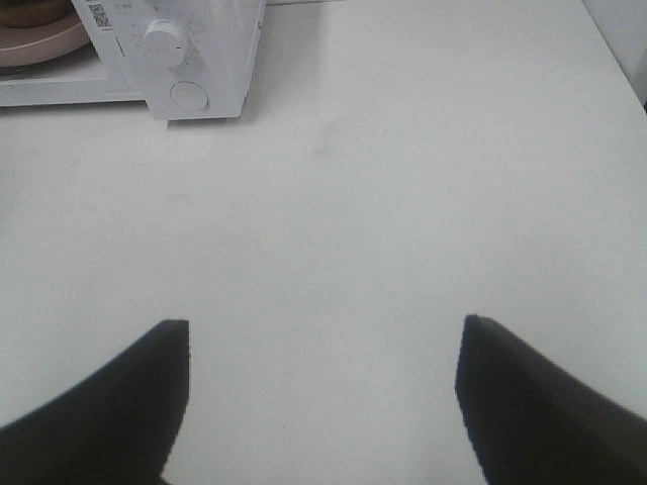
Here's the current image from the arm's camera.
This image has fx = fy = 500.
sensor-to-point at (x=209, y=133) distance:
521mm
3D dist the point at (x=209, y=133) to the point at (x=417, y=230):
240mm
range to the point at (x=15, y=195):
485mm
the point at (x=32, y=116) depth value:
558mm
